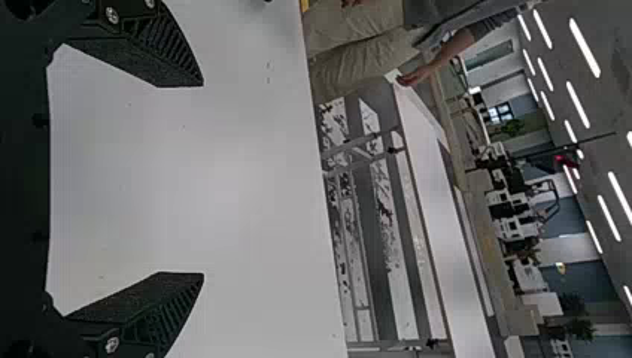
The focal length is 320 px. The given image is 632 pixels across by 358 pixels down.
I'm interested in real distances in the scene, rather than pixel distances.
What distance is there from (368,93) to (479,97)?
9542 mm

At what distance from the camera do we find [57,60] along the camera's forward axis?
12.13 inches

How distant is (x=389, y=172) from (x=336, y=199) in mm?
1199

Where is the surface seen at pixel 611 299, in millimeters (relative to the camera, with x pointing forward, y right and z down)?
(10090, 9123, 3813)

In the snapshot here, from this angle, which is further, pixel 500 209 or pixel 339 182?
pixel 500 209

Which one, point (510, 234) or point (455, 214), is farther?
point (510, 234)

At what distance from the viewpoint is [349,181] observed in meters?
2.326

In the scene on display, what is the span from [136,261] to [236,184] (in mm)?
171

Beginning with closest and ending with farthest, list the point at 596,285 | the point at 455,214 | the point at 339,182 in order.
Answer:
the point at 455,214
the point at 339,182
the point at 596,285

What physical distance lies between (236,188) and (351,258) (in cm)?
179.0

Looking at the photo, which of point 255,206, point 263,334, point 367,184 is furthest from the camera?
point 367,184

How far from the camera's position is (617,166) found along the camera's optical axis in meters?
6.279

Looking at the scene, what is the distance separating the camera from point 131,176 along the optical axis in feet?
1.102

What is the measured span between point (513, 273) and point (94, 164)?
31.554ft

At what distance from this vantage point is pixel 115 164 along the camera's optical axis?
326 millimetres

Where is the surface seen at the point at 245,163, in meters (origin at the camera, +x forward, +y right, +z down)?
(0.485, -0.113, -0.021)

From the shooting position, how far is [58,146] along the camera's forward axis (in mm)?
288

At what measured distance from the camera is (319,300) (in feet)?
1.737

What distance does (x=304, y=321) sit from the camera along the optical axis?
19.18 inches

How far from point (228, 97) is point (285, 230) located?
0.224 m

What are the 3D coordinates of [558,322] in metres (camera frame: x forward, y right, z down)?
(10.655, 7.879, 4.832)

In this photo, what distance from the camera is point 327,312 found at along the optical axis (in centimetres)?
53.7

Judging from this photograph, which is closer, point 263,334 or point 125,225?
point 125,225
